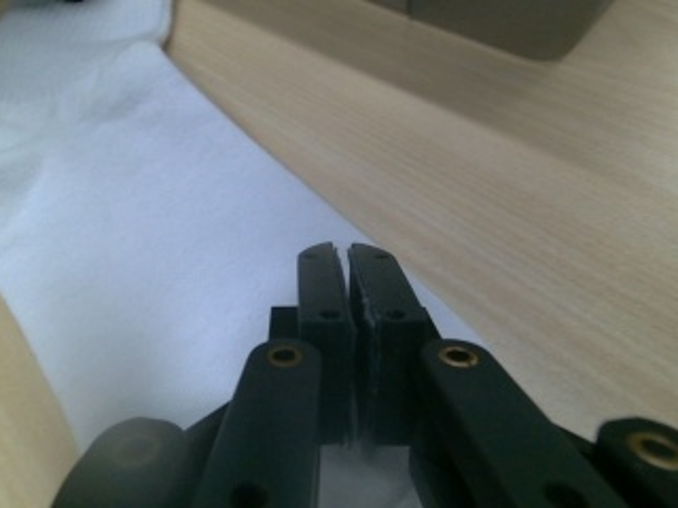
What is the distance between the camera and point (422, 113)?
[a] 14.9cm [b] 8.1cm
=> a
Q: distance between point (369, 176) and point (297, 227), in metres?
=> 0.027m.
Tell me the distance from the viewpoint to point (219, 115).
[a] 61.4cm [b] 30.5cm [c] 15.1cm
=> c
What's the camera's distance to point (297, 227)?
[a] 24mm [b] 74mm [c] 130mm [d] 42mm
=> c
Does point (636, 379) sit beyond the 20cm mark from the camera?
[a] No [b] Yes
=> a
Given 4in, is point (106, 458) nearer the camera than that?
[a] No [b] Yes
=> b
